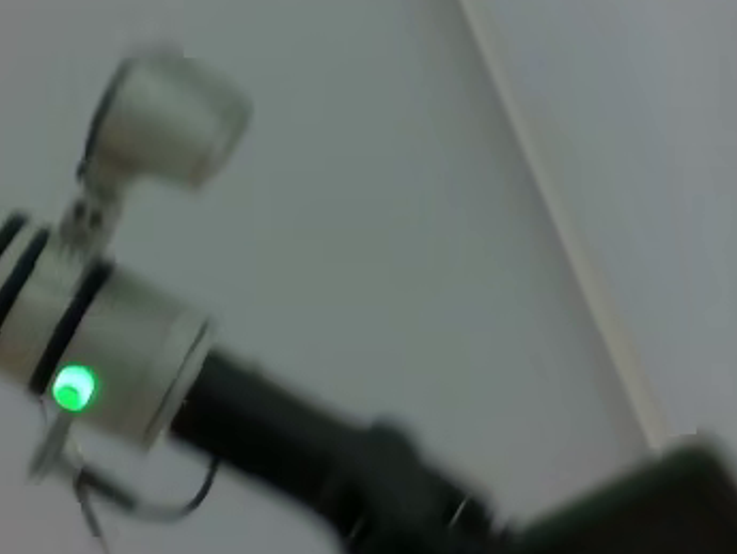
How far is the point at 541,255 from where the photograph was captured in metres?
0.91

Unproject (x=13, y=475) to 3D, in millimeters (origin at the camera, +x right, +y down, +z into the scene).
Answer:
(-231, 130, 826)

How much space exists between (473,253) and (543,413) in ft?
0.40

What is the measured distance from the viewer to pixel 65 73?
0.82 meters

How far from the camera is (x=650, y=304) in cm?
84.8

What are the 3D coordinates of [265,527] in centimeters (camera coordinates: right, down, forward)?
(-6.9, 16.9, 86.9)

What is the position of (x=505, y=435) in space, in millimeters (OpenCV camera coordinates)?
(94, 110, 903)

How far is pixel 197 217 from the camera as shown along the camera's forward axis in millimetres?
848

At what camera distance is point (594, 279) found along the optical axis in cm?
89.6

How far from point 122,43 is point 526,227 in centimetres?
30.2

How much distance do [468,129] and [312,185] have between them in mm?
116

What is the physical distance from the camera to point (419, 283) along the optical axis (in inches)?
34.97

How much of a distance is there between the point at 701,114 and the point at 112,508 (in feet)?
1.45

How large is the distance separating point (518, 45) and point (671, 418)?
0.873 ft

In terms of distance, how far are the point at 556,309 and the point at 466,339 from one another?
0.07 meters

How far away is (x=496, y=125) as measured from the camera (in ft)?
2.96

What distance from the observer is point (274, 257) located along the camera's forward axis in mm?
862

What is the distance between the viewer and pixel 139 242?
83.7 cm
